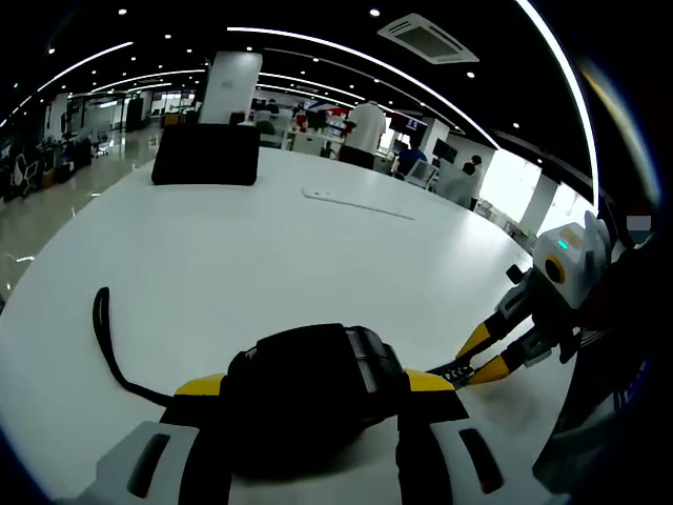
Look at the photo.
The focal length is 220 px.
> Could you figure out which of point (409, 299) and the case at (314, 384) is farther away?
Looks like point (409, 299).
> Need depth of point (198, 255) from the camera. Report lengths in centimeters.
Maybe 21.4 cm.
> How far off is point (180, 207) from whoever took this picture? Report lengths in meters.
0.278 m.
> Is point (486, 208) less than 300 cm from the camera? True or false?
False
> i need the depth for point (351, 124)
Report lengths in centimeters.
Roughly 256.5 cm.
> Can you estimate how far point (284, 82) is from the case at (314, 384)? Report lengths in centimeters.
Somewhere around 713.3 cm.
